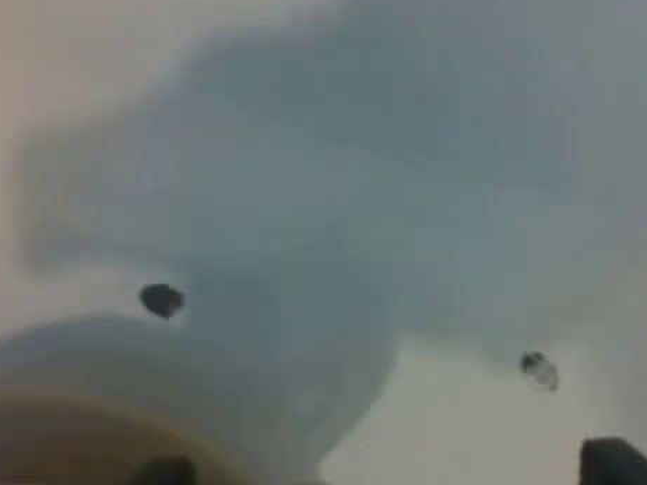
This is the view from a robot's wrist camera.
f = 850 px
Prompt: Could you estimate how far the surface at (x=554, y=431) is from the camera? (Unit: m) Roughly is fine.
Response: Maybe 0.17 m.

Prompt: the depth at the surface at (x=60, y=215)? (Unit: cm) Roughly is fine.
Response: I'd estimate 16 cm.

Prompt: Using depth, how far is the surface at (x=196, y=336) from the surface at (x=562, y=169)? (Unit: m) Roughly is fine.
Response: The distance is about 0.08 m.

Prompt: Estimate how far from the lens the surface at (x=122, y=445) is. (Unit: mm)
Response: It's about 161 mm away.

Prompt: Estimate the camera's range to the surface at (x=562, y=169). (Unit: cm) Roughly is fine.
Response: Close to 17 cm.

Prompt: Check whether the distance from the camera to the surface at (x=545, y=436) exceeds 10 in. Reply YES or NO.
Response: NO

